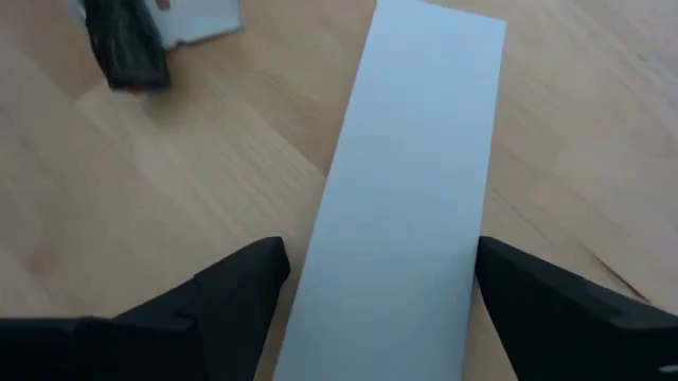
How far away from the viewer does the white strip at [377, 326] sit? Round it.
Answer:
10 centimetres from the camera.
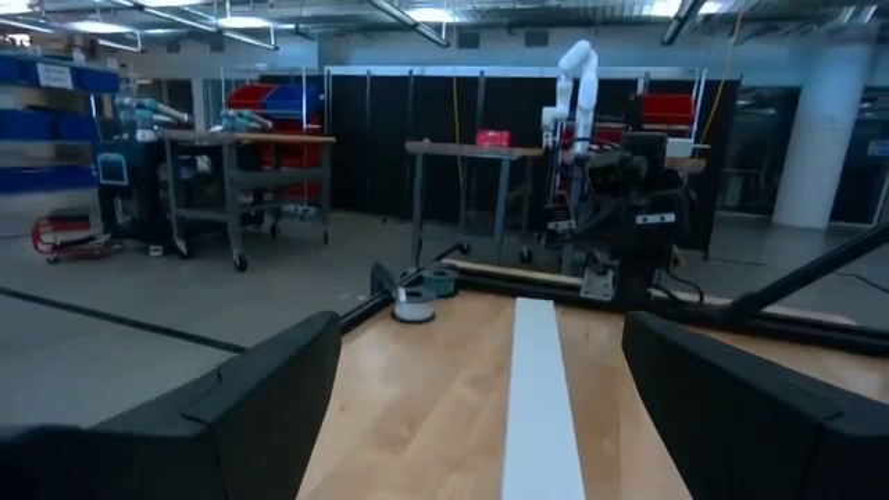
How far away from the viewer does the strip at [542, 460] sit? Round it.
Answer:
34 centimetres from the camera.
